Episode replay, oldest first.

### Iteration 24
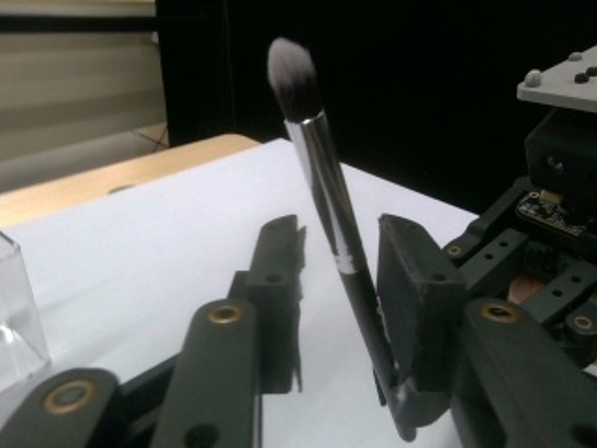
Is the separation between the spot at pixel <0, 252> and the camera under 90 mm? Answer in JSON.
{"result": false}


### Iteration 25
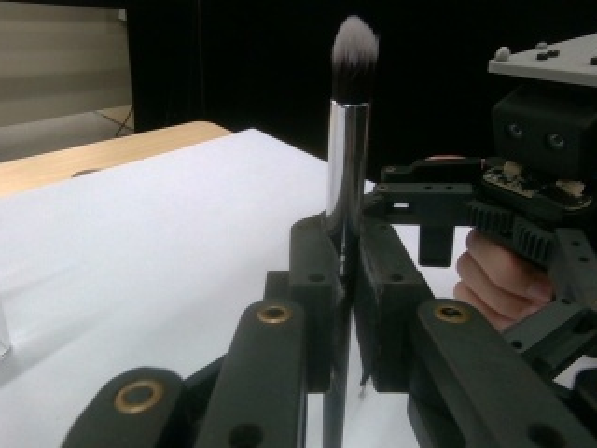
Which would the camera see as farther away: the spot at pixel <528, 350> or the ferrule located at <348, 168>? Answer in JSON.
{"result": "spot at pixel <528, 350>"}

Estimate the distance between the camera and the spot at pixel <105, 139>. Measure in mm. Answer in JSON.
{"result_mm": 1887}

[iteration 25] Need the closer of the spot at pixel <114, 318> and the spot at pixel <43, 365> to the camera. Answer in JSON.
{"result": "spot at pixel <43, 365>"}

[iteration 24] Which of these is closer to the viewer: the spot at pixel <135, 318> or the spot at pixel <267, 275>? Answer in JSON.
{"result": "spot at pixel <267, 275>"}


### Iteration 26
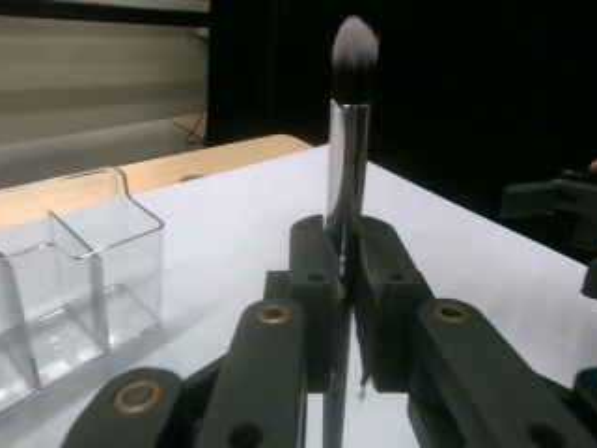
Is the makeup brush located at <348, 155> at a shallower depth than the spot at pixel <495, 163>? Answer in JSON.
{"result": true}

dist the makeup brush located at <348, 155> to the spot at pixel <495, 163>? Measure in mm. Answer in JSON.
{"result_mm": 1023}

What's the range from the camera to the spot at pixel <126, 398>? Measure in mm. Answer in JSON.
{"result_mm": 55}


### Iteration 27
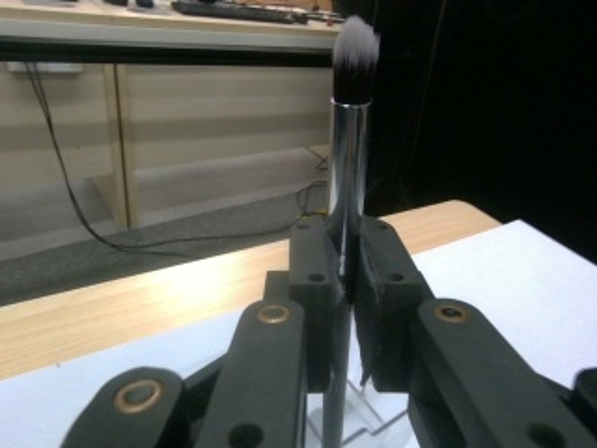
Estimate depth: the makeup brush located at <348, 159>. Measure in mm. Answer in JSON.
{"result_mm": 84}

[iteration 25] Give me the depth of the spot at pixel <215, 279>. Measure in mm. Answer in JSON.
{"result_mm": 326}

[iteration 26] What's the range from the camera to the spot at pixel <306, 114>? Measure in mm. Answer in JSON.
{"result_mm": 1410}

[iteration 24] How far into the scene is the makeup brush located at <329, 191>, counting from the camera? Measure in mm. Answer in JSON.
{"result_mm": 84}

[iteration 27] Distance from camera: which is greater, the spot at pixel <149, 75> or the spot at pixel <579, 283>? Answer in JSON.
{"result": "spot at pixel <149, 75>"}

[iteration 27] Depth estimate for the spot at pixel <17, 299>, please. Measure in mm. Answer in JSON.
{"result_mm": 1190}

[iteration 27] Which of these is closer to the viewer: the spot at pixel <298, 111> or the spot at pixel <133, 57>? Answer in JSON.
{"result": "spot at pixel <133, 57>"}

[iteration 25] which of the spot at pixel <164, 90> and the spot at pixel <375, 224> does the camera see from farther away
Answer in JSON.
{"result": "spot at pixel <164, 90>"}

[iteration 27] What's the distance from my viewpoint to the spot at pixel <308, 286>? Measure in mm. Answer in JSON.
{"result_mm": 76}

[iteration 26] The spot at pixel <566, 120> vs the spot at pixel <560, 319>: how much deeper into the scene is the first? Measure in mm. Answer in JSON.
{"result_mm": 467}

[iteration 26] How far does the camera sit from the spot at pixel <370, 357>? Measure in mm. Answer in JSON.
{"result_mm": 81}

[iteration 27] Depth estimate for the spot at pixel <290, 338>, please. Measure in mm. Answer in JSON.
{"result_mm": 64}

